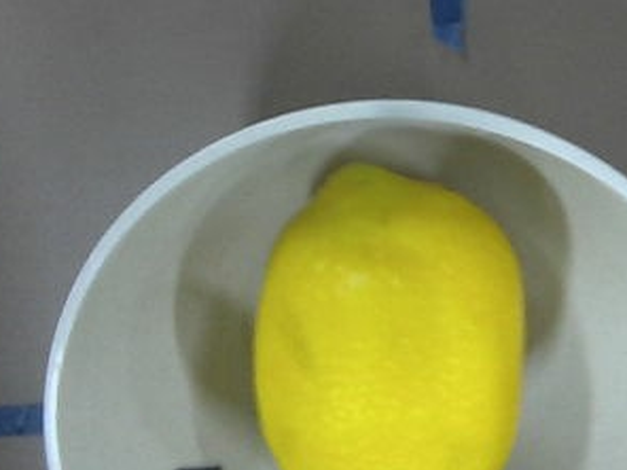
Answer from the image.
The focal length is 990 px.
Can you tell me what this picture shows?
A yellow lemon sits inside a round white bowl on a grayish-brown surface with bits of blue tape.
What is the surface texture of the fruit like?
Slightly bumpy and dimpled
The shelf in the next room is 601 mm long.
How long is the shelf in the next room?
The shelf in the next room is 601 mm long.
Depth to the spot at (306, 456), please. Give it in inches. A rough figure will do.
9
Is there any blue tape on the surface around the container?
Yes, there are pieces of blue tape on the surface.
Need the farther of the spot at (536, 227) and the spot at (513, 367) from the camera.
spot at (536, 227)
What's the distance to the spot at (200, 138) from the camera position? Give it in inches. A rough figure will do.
11
